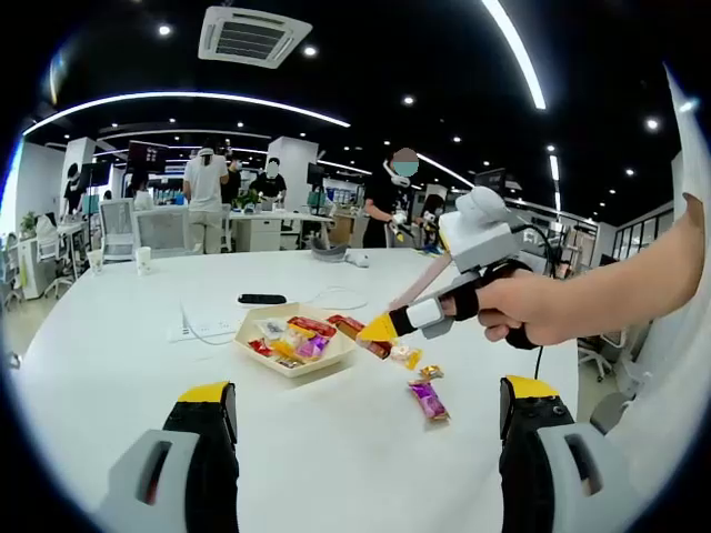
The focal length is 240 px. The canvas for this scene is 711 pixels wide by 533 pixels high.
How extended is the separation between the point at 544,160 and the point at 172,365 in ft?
18.841

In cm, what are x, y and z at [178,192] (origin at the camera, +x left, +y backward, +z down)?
(476.3, -439.2, -208.3)

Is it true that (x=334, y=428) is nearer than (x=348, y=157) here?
Yes

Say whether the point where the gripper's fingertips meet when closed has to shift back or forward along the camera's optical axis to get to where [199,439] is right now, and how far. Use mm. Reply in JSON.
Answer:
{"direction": "back", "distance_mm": 74}

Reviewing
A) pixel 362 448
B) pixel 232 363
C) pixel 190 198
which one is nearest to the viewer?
pixel 362 448

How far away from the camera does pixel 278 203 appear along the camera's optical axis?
3.773m

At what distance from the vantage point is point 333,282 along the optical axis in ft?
2.457

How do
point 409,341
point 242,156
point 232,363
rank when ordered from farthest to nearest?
1. point 242,156
2. point 409,341
3. point 232,363

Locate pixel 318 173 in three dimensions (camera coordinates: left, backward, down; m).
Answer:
(0.783, -3.780, -1.734)

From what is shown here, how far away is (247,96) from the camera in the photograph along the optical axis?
2.559 metres

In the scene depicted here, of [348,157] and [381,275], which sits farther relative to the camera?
[348,157]

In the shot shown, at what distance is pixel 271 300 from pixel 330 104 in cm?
452.5

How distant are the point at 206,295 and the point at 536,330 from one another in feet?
2.142

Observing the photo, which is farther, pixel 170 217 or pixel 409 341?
pixel 170 217

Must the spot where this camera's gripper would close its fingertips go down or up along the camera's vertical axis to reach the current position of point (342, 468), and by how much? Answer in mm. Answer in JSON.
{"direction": "down", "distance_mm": 157}

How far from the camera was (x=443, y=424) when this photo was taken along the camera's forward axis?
0.853 feet

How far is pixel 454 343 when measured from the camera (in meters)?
0.478

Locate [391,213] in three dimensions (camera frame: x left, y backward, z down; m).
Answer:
(-0.198, -1.601, -0.418)

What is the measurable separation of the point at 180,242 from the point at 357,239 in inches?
152.45

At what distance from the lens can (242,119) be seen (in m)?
3.960

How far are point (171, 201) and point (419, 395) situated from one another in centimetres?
670.4

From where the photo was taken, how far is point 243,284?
24.19 inches

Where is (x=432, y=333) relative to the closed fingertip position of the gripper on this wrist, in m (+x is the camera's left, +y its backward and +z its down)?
(-0.070, -0.092, 0.008)

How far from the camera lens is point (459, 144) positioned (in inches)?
172.07

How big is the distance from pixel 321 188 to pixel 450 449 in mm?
4175

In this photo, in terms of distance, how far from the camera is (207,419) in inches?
2.48

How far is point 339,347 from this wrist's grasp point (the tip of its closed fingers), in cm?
29.8
